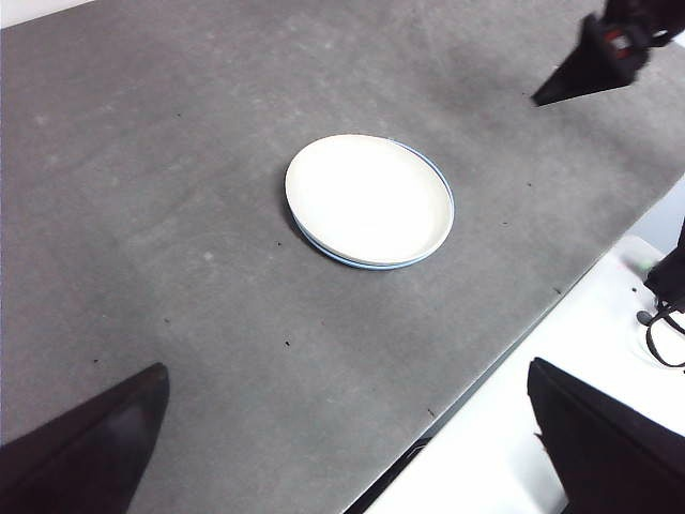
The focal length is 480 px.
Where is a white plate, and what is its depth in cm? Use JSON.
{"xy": [367, 198], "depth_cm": 59.3}
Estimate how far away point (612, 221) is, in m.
0.639
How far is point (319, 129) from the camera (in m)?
0.664
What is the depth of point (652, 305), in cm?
56.9
